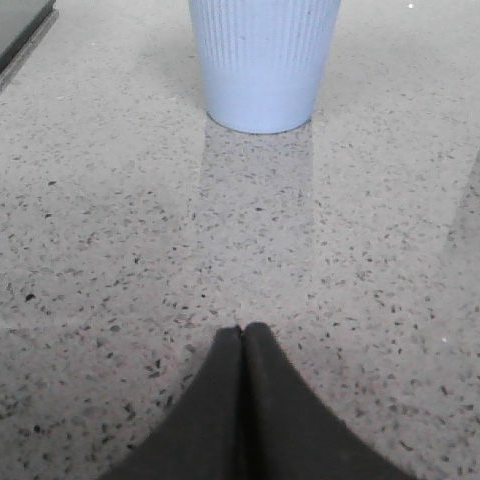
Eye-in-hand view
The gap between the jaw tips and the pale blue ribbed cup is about 14.6 centimetres.
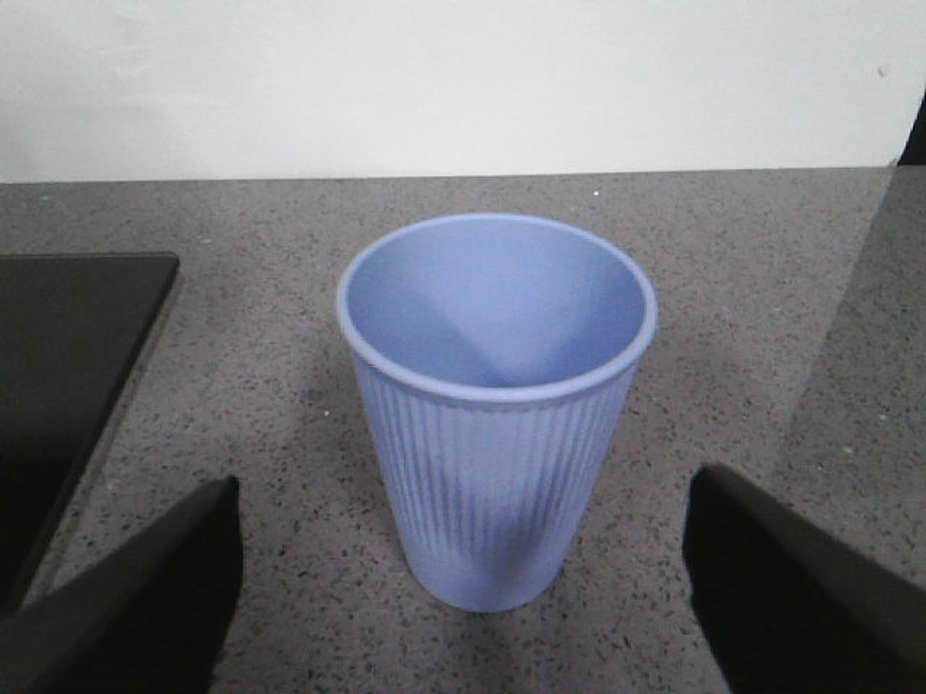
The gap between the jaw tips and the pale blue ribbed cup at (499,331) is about 12.1 centimetres.
